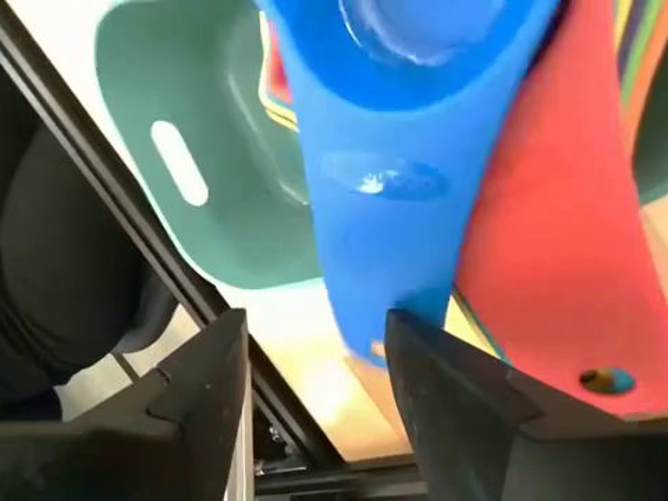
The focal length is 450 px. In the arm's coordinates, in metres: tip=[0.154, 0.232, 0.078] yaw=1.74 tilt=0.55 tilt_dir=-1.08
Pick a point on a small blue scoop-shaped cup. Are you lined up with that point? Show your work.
Small blue scoop-shaped cup: pixel (408, 67)
Where the gripper would land: (337, 309)
Offset right in the picture: about 0.011 m
Offset up in the picture: about 0.060 m
Picture right, in the arm's axes = (cos(yaw), sin(yaw)) = (cos(1.74), sin(1.74)) = (-0.168, 0.986)
Picture up, in the arm's axes = (-sin(yaw), cos(yaw)) = (-0.986, -0.168)
Move = offset right * picture right + offset up * picture up = 0.011 * (-0.168, 0.986) + 0.060 * (-0.986, -0.168) = (-0.061, 0.001) m
Goal = tip + move = (0.154, 0.232) + (-0.061, 0.001) = (0.093, 0.233) m
Length of the move = sqrt((-0.061)^2 + 0.001^2) = 0.061 m
Lined up (within 0.02 m)? 0.061 >= 0.02, so no
